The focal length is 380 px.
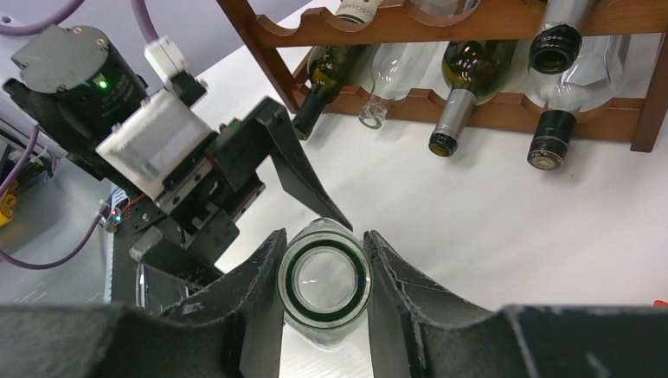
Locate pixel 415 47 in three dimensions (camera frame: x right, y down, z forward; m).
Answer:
(0.097, -0.169, 0.448)

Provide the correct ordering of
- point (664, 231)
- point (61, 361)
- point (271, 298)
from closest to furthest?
point (61, 361), point (271, 298), point (664, 231)

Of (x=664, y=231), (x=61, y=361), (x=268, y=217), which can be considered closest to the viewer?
(x=61, y=361)

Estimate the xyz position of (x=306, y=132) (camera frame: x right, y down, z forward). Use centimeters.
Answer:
(-3.6, -7.3, 48.9)

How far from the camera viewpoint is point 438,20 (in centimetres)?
33.5

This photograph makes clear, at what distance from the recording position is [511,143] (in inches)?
15.26

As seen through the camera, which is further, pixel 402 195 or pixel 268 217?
pixel 268 217

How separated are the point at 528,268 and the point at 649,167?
0.451 ft

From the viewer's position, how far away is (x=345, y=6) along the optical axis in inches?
20.49

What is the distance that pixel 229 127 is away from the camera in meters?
0.253

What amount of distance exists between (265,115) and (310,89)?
0.276m

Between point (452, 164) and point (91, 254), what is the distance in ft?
1.762

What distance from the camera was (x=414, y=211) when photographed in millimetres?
385

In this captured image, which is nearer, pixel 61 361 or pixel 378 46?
pixel 61 361

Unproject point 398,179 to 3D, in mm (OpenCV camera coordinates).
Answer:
(71, -10, 417)

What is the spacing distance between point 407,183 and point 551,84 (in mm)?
164

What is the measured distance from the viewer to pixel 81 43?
0.774 ft

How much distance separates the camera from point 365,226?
39.7 cm

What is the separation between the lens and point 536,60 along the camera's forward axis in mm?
253

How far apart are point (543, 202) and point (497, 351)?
0.352 m

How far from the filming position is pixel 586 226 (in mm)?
311

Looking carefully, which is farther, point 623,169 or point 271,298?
point 623,169

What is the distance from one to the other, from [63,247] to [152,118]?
0.564 m
